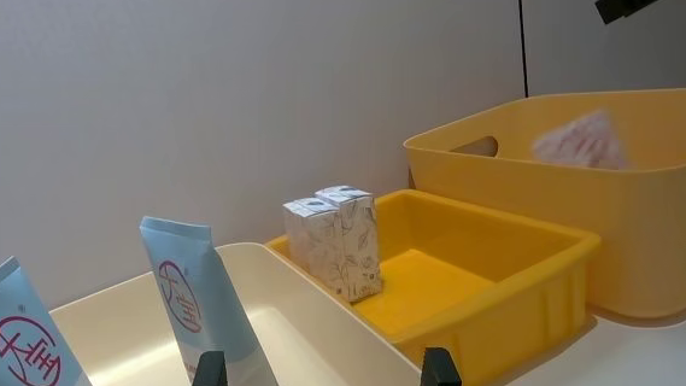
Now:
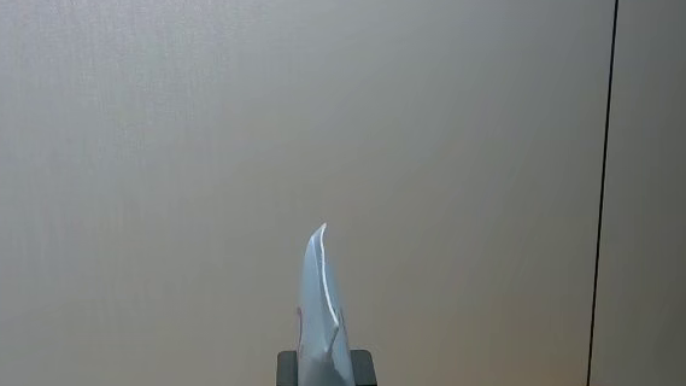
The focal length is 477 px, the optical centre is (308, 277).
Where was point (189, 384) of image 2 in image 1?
[115, 108]
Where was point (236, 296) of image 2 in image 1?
[135, 16]
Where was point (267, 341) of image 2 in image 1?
[177, 62]
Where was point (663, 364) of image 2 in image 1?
[610, 71]
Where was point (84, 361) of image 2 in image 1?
[12, 90]
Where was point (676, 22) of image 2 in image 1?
out of view
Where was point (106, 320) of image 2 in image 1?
[19, 48]
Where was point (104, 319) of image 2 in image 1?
[17, 47]
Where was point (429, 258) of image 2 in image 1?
out of view
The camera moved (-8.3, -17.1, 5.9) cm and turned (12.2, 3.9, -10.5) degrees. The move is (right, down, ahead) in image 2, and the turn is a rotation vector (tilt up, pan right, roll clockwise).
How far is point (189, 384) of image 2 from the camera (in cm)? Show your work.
Match in image 1: (115, 108)
Lens distortion: small
Corrected for the turn = (115, 108) rotated by (-12.2, -3.9, 10.5) degrees = (113, 179)
Shift in y = 179 - 384 = -205 px
Pixels from centre = 179 - 277 = -98 px
Depth = (focal length * move down - pixels from centre * move ahead) / shift = (477 * (-17.1) - (-98) * 5.9) / (-205) = (-8156.7 - (-578.2)) / (-205) = -7578.5 / (-205) = 37.0 cm
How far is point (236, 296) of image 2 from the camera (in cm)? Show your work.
Match in image 1: (135, 16)
Lens distortion: small
Corrected for the turn = (135, 16) rotated by (-12.2, -3.9, 10.5) degrees = (154, 104)
Shift in y = 104 - 296 = -192 px
Pixels from centre = 104 - 277 = -173 px
Depth = (focal length * move down - pixels from centre * move ahead) / shift = (477 * (-17.1) - (-173) * 5.9) / (-192) = (-8156.7 - (-1020.7)) / (-192) = -7136 / (-192) = 37.2 cm
